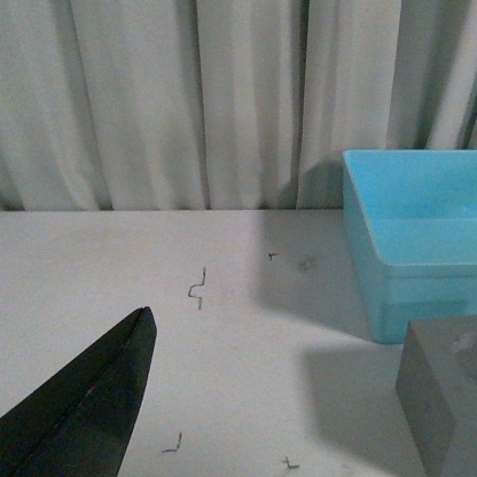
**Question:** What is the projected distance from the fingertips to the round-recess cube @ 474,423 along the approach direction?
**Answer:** roughly 96 mm

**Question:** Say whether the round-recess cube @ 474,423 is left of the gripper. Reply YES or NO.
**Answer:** NO

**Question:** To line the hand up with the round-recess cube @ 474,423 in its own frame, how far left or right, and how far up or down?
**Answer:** 102 mm to the right, 175 mm down

